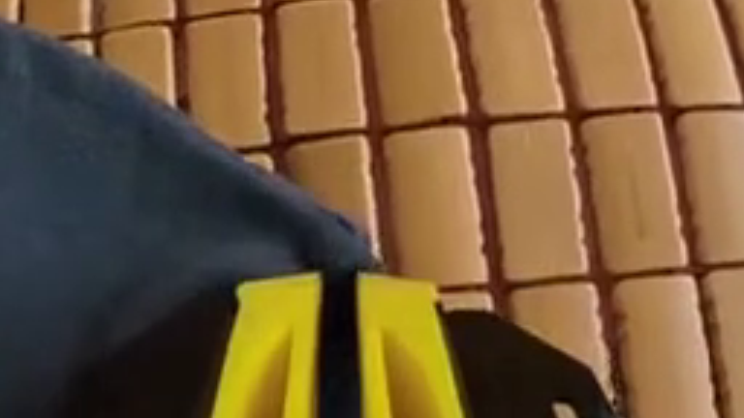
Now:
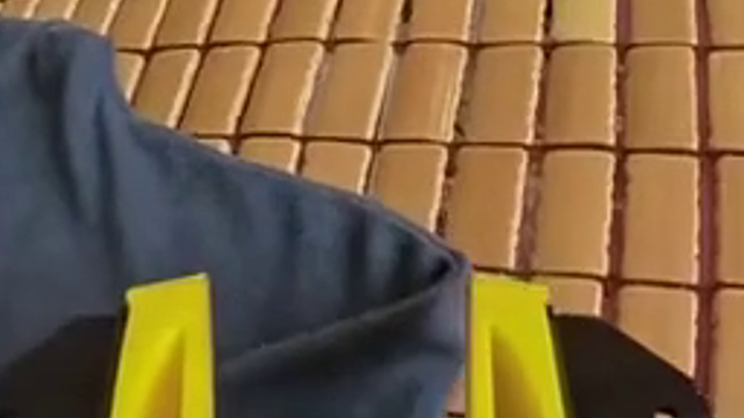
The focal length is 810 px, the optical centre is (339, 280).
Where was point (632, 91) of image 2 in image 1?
out of view
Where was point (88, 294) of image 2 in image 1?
out of view
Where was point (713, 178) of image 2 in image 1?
out of view
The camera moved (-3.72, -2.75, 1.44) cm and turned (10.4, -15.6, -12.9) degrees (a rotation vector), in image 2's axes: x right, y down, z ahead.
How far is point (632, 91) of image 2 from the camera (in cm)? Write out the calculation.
Same point in image 1: out of view, so can't triangulate
Estimated depth ~ 19.5 cm
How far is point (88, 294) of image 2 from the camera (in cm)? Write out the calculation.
Same point in image 1: out of view, so can't triangulate
Estimated depth ~ 21.2 cm
